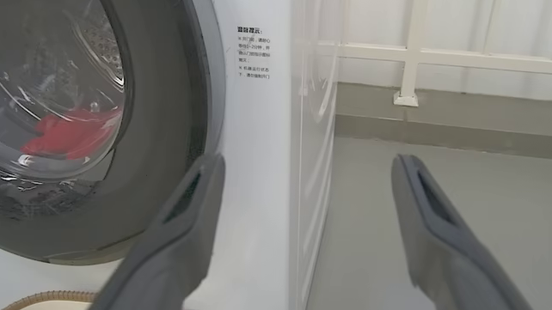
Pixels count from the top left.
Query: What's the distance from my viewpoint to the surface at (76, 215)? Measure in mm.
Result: 480
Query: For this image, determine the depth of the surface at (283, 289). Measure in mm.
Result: 510
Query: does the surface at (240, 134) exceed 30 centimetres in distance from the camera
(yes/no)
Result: Yes
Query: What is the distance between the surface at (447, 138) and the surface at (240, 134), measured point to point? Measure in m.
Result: 0.958
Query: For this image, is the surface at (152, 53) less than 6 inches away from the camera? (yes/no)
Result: No
